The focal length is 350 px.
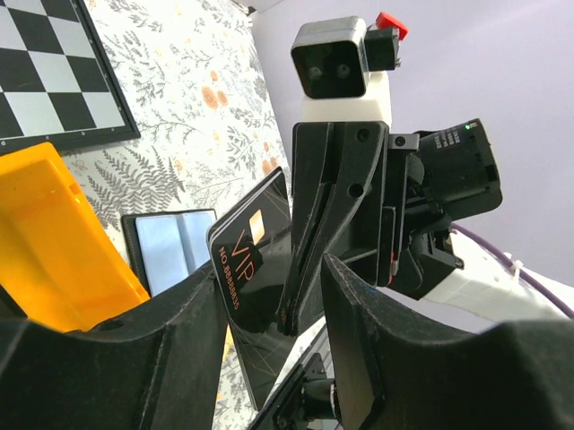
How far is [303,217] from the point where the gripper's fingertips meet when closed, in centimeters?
5.0

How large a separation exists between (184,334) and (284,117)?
79.6 centimetres

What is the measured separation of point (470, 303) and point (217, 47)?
1.881 ft

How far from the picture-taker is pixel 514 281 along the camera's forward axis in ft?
1.079

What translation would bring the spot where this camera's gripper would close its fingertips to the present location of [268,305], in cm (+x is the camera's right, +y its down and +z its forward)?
(-0.3, 1.7, -0.8)

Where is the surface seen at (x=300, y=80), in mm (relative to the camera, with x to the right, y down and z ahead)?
(13, -88, 223)

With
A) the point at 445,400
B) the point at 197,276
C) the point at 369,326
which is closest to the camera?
the point at 445,400

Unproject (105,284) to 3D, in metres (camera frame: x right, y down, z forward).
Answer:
(-0.134, 0.051, 0.267)

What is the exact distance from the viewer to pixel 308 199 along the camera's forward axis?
0.656 ft

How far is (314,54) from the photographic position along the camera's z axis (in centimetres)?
20.4

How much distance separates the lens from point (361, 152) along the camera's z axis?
19.7cm

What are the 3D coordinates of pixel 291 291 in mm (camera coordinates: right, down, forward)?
(5, 34, 163)

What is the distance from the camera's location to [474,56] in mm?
659

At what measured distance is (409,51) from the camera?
0.705 m

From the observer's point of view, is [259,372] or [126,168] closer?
[259,372]

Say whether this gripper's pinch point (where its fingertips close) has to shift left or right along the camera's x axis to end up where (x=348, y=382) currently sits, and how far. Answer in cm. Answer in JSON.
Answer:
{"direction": "right", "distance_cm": 2.1}

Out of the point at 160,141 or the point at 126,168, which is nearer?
the point at 126,168

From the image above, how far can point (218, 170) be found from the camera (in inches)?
21.30

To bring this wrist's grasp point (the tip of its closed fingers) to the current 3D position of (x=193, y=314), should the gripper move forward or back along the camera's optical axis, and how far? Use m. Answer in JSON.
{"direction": "back", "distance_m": 0.064}

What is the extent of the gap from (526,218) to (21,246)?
2.532 ft

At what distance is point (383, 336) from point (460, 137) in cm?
23.5

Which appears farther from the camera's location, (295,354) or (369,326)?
(295,354)

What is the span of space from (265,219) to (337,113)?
0.124 meters

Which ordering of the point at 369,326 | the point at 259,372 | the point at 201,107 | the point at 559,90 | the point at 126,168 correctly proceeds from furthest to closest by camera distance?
the point at 559,90 > the point at 201,107 > the point at 126,168 > the point at 259,372 > the point at 369,326

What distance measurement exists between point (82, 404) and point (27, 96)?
325mm

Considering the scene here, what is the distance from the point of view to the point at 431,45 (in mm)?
686

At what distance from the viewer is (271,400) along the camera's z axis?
0.525 metres
